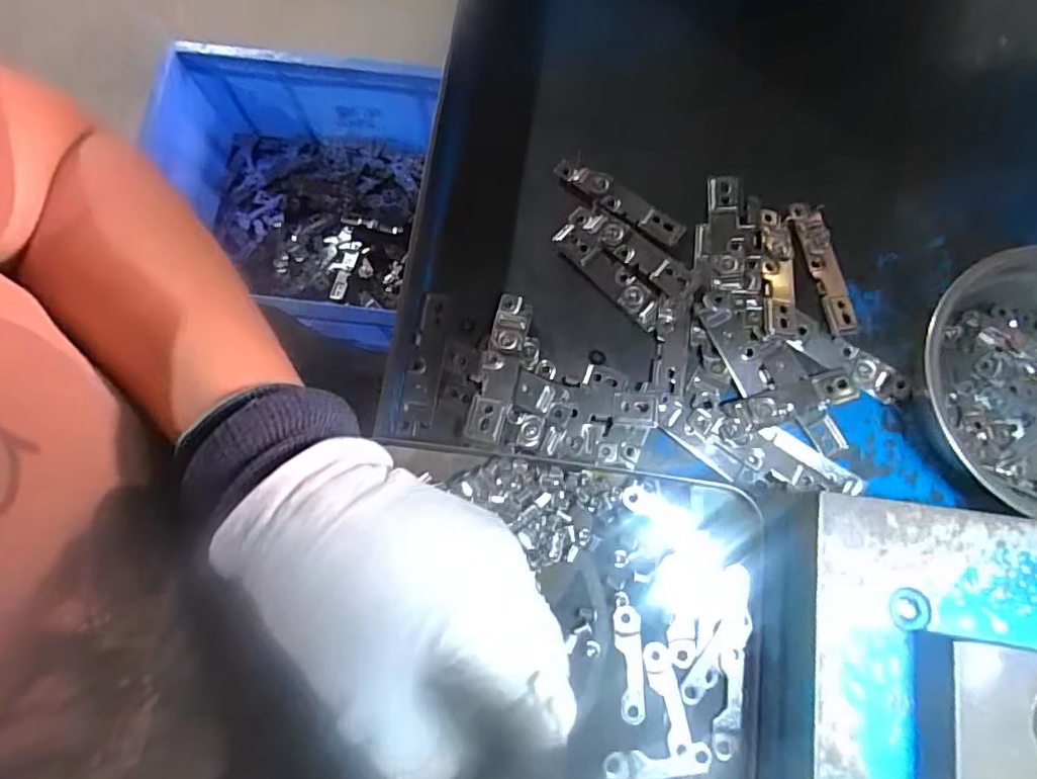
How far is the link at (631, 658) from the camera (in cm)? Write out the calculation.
Edges: (626, 604), (633, 725)
Actual span ≈ 5.3 cm
Apparent span = √((633 − 626)² + (725 − 604)²) = 121 px
Focal length ≈ 590 px
Depth = focal length × actual span / apparent span = 590 × 5.3 / 121 = 25.8 cm
